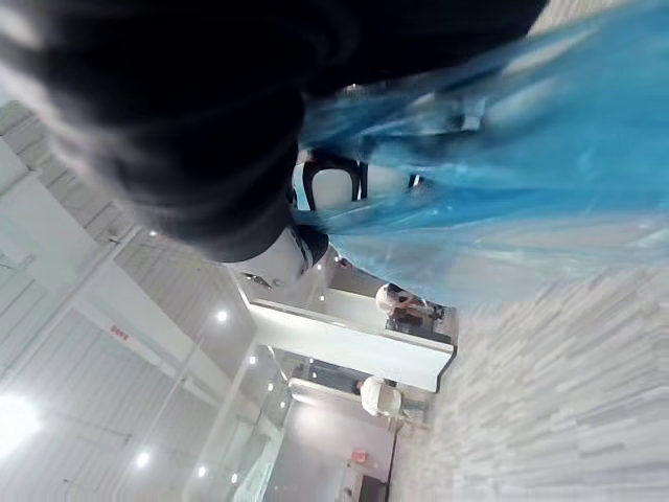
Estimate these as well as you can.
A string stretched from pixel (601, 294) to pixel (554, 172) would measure 149.3 cm.
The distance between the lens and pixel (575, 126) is 10.4 cm.
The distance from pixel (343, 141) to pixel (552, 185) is 8.0 cm.
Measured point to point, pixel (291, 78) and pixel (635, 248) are 15.4 cm apart.
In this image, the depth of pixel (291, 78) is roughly 5.9 cm.
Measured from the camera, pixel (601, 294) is 121.7 cm away.
